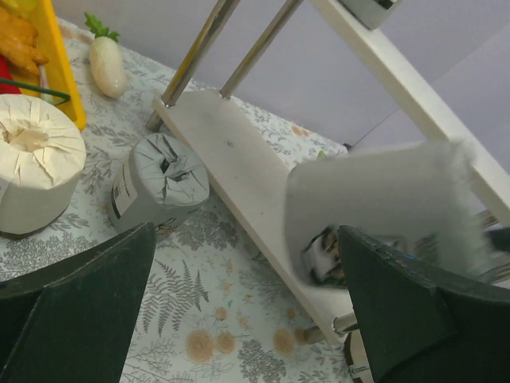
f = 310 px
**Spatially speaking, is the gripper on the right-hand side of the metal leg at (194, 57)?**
Yes

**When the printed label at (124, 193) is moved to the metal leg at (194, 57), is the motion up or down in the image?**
Up

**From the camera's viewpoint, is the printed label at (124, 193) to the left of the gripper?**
Yes

